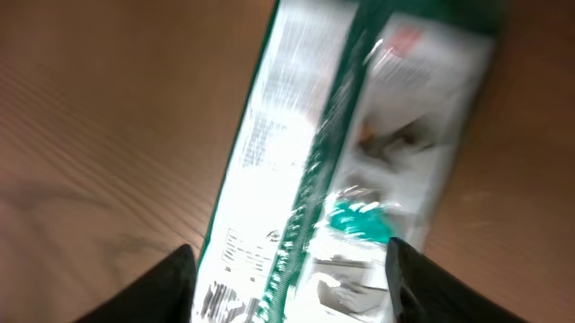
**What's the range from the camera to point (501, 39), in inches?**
6.9 inches

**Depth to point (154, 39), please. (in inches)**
8.5 inches

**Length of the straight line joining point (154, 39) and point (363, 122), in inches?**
6.4 inches

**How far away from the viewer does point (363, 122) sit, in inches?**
7.4 inches

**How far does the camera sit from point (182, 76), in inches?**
8.4 inches

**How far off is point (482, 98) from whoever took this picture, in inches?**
7.0 inches

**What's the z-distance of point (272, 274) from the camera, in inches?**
7.5 inches

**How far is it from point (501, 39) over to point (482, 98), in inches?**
1.4 inches

